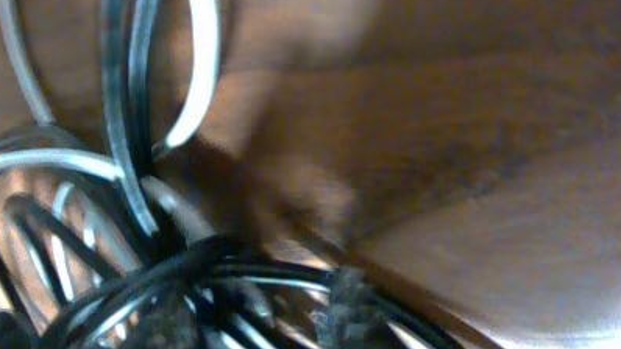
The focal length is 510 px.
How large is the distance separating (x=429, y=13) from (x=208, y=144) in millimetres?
52

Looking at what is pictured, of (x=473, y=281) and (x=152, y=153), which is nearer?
(x=473, y=281)

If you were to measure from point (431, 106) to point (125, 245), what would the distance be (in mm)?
79

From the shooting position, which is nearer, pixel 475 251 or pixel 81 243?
pixel 475 251

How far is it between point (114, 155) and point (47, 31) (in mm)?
35

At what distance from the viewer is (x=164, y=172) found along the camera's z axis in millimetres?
114

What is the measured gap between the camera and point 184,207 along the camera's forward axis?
110 mm

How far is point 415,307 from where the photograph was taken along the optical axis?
0.320 ft

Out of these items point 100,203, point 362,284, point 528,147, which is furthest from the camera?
point 100,203

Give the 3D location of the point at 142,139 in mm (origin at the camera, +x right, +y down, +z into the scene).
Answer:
(-37, -8, 109)

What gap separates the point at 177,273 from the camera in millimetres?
104

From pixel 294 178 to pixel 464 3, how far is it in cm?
4.3

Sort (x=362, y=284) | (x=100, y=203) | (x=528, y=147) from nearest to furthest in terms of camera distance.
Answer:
(x=528, y=147), (x=362, y=284), (x=100, y=203)

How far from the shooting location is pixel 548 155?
0.075 m

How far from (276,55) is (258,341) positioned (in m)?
0.064

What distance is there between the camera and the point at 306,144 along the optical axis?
9.3 centimetres

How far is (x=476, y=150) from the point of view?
79mm

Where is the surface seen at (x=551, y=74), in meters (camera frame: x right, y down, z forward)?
(0.031, -0.013, 0.070)

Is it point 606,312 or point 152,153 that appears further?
point 152,153

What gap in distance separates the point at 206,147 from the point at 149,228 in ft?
0.081

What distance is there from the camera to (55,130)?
5.03 inches

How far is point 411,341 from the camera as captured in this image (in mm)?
76

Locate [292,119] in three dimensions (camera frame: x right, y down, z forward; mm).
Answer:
(-3, -10, 92)
